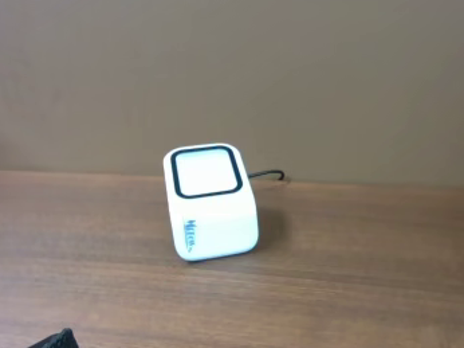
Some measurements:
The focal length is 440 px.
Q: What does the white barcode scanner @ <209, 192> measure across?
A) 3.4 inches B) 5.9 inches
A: A)
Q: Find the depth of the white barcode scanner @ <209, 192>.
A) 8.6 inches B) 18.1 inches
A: B)
